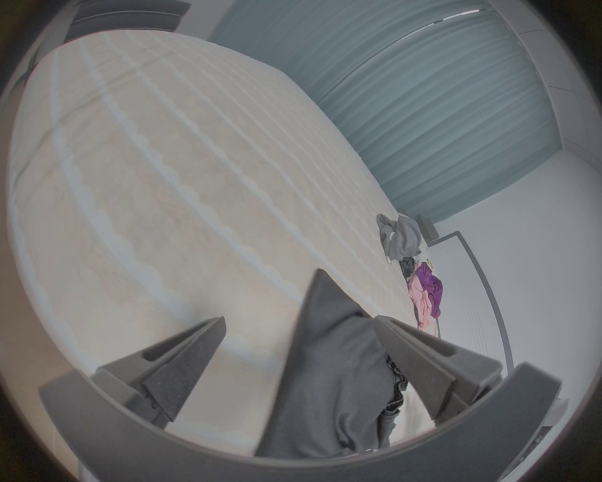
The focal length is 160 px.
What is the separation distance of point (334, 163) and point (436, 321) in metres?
1.209

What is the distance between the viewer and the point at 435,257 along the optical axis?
46.13 inches

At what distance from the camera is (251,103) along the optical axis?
0.289m

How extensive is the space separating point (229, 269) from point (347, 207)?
33.6 centimetres

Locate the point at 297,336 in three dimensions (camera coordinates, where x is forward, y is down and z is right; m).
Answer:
(0.152, 0.097, -0.003)

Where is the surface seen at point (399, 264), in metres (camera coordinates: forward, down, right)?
(0.598, 0.094, 0.403)

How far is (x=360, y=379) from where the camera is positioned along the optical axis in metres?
0.169

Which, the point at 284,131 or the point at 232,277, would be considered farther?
the point at 284,131

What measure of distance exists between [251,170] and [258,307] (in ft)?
0.572

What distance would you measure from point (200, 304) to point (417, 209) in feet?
6.459

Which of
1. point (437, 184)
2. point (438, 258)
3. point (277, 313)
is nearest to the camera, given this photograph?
point (277, 313)

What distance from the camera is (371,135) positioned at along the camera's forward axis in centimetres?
122.3

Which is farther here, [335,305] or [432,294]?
[432,294]

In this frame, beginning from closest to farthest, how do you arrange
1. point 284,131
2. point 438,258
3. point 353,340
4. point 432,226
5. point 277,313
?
point 277,313, point 353,340, point 284,131, point 438,258, point 432,226

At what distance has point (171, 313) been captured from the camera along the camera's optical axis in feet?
0.299

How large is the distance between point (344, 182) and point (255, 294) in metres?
0.442

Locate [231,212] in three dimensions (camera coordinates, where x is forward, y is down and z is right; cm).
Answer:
(16.3, -3.1, -7.3)

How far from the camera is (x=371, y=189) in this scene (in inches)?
30.93

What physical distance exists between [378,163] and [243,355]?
1688 millimetres

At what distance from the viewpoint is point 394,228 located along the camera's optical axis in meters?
0.552

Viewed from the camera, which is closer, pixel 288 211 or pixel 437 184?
pixel 288 211

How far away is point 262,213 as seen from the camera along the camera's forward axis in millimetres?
193

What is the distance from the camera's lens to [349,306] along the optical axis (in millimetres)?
214
